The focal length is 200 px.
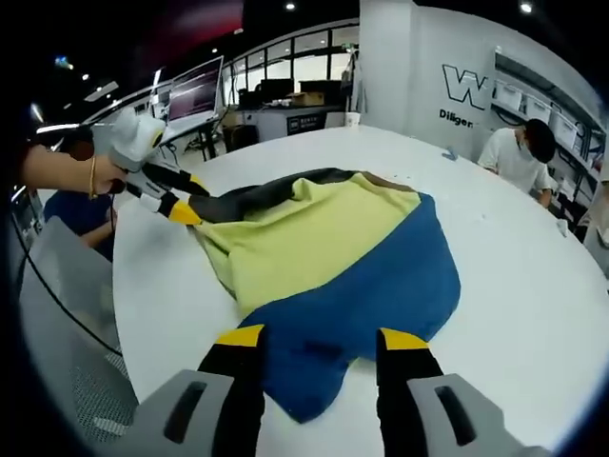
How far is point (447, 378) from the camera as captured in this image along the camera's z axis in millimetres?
47

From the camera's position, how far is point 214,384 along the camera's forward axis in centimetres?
5.1

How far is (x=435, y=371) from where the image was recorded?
0.180 feet

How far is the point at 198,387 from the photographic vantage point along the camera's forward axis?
48 mm
